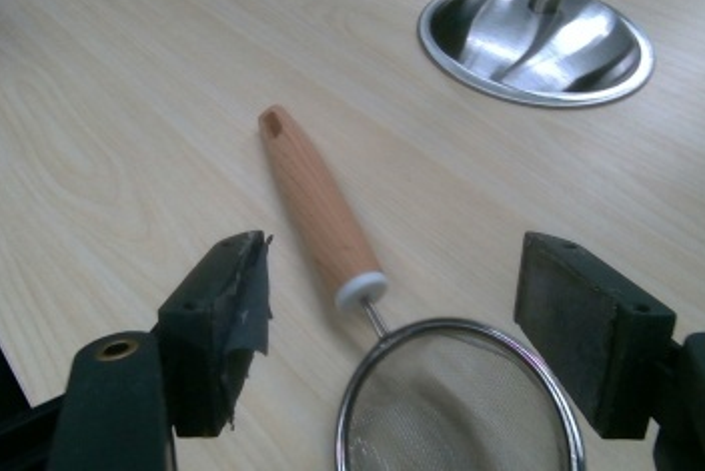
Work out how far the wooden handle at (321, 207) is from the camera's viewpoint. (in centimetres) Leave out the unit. 17.5
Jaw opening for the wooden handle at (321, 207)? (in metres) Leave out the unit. 0.023
